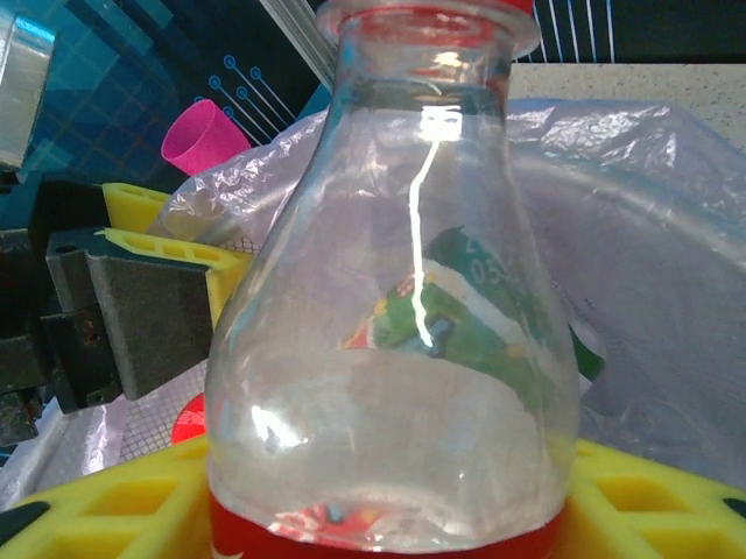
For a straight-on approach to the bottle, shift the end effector 1 mm right and 32 mm up.
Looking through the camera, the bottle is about 59 mm away.
